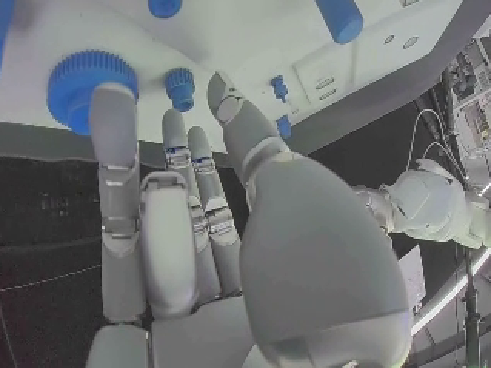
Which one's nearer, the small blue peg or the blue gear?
The blue gear, I think.
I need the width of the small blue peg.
About 2.1 centimetres across.
